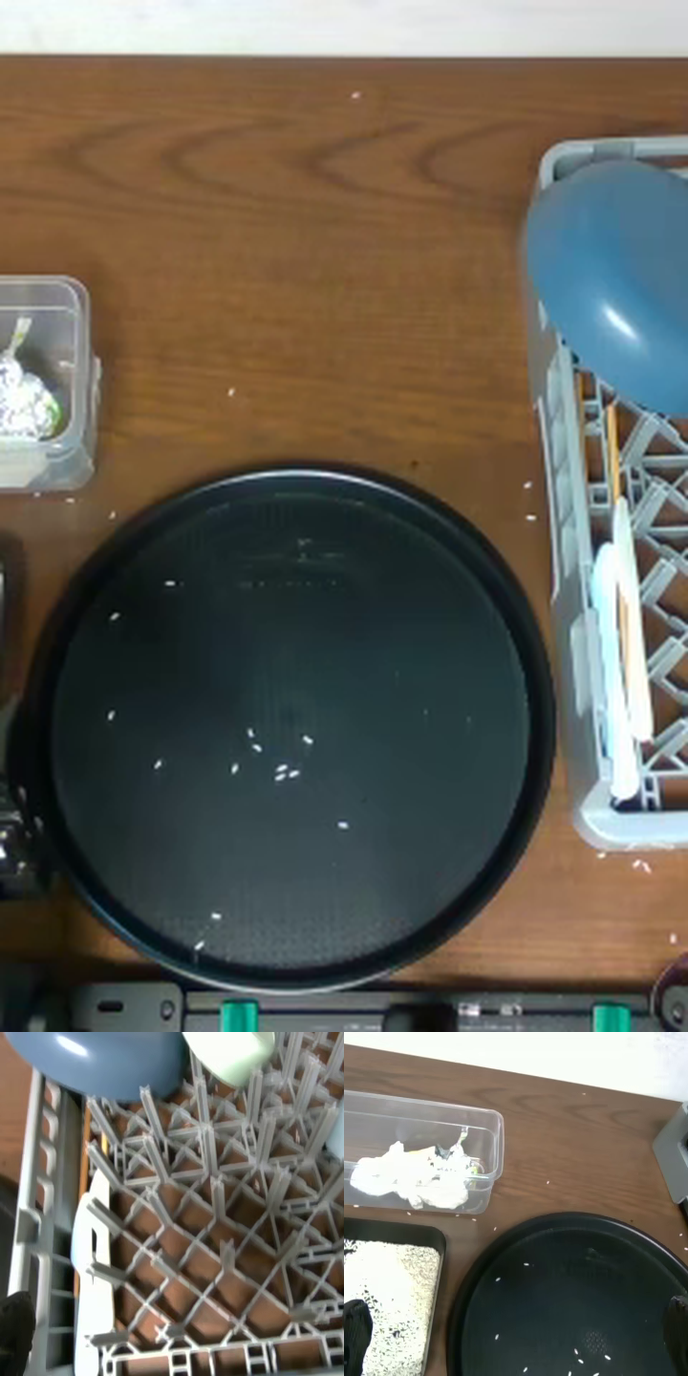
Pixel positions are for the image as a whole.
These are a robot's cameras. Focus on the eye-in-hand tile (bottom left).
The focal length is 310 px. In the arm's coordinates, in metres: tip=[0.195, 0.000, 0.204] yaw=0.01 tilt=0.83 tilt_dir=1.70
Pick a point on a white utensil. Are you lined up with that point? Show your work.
White utensil: at (89, 1272)
Spot straight below the gripper: (216, 1327)
Offset right in the image ≈ -0.095 m
Offset up in the image ≈ 0.039 m
Image right, in the arm's axes = (cos(yaw), sin(yaw)) = (cos(0.01), sin(0.01)) = (1.000, 0.010)
Image up, in the arm's axes = (-sin(yaw), cos(yaw)) = (-0.010, 1.000)
Move = offset right × image right + offset up × image up = -0.095 × (1.000, 0.010) + 0.039 × (-0.010, 1.000) = (-0.095, 0.038) m
Target = tip + move = (0.195, 0.000) + (-0.095, 0.038) = (0.100, 0.038) m
Length of the move = √((-0.095)² + 0.038²) = 0.102 m
Lined up (within 0.02 m)? 0.102 ≥ 0.02, so no
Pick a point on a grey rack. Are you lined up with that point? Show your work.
Grey rack: at (218, 1224)
Spot straight below the gripper: (216, 1327)
Offset right in the image ≈ 0.005 m
Offset up in the image ≈ 0.098 m
Image right, in the arm's axes = (cos(yaw), sin(yaw)) = (cos(0.01), sin(0.01)) = (1.000, 0.010)
Image up, in the arm's axes = (-sin(yaw), cos(yaw)) = (-0.010, 1.000)
Move = offset right × image right + offset up × image up = 0.005 × (1.000, 0.010) + 0.098 × (-0.010, 1.000) = (0.004, 0.098) m
Target = tip + move = (0.195, 0.000) + (0.004, 0.098) = (0.199, 0.098) m
Length of the move = √(0.004² + 0.098²) = 0.098 m
Lined up (within 0.02 m)? 0.098 ≥ 0.02, so no
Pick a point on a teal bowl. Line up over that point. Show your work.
Teal bowl: at (232, 1054)
Spot straight below the gripper: (216, 1327)
Offset right in the image ≈ 0.027 m
Offset up in the image ≈ 0.239 m
Image right, in the arm's axes = (cos(yaw), sin(yaw)) = (cos(0.01), sin(0.01)) = (1.000, 0.010)
Image up, in the arm's axes = (-sin(yaw), cos(yaw)) = (-0.010, 1.000)
Move = offset right × image right + offset up × image up = 0.027 × (1.000, 0.010) + 0.239 × (-0.010, 1.000) = (0.025, 0.239) m
Target = tip + move = (0.195, 0.000) + (0.025, 0.239) = (0.220, 0.239) m
Length of the move = √(0.025² + 0.239²) = 0.240 m
Lined up already (within 0.02 m)? 0.240 ≥ 0.02, so no
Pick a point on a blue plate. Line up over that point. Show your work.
Blue plate: at (95, 1056)
Spot straight below the gripper: (216, 1327)
Offset right in the image ≈ -0.094 m
Offset up in the image ≈ 0.219 m
Image right, in the arm's axes = (cos(yaw), sin(yaw)) = (cos(0.01), sin(0.01)) = (1.000, 0.010)
Image up, in the arm's axes = (-sin(yaw), cos(yaw)) = (-0.010, 1.000)
Move = offset right × image right + offset up × image up = -0.094 × (1.000, 0.010) + 0.219 × (-0.010, 1.000) = (-0.096, 0.218) m
Target = tip + move = (0.195, 0.000) + (-0.096, 0.218) = (0.099, 0.218) m
Length of the move = √((-0.096)² + 0.218²) = 0.238 m
Lined up already (within 0.02 m)? 0.238 ≥ 0.02, so no
